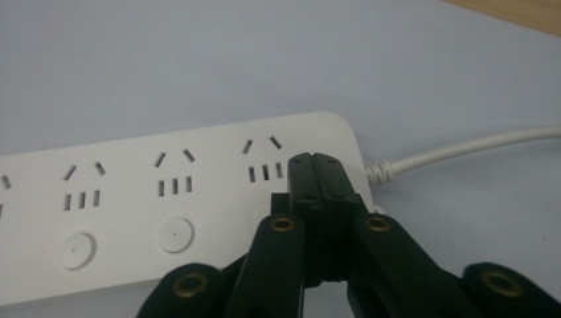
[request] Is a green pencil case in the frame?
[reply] no
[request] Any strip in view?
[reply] yes
